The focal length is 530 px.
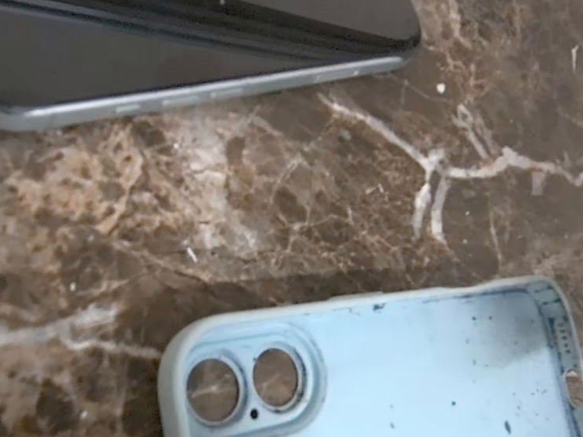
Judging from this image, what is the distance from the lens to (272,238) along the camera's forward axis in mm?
140

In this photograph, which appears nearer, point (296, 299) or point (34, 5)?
point (34, 5)

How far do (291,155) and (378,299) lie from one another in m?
0.044

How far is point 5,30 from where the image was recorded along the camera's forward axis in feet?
0.350

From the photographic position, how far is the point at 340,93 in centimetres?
17.2

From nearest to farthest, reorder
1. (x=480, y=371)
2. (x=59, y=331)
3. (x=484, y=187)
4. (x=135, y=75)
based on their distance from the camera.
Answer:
(x=59, y=331), (x=135, y=75), (x=480, y=371), (x=484, y=187)

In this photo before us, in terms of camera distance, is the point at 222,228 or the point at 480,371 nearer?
the point at 222,228

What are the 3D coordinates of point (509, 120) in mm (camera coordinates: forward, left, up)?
(223, -81, 33)

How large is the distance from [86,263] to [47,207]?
0.045 feet

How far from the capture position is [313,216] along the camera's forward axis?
0.150 metres

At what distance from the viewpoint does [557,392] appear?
7.42 inches

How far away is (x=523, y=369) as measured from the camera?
0.594 ft

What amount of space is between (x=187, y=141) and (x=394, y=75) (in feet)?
0.280

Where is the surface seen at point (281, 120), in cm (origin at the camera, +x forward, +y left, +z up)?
(15.4, 0.4, 2.4)

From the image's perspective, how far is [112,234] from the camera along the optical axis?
11.4cm

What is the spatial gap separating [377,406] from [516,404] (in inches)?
2.35

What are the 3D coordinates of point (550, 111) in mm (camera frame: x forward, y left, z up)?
(243, -104, 39)

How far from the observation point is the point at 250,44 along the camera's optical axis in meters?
0.146

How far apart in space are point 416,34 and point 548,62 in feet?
0.305

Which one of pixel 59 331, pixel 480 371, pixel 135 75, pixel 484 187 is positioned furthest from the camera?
pixel 484 187

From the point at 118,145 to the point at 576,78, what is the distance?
22.1 cm

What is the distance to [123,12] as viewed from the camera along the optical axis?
12.6 centimetres

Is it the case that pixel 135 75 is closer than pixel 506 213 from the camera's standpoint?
Yes
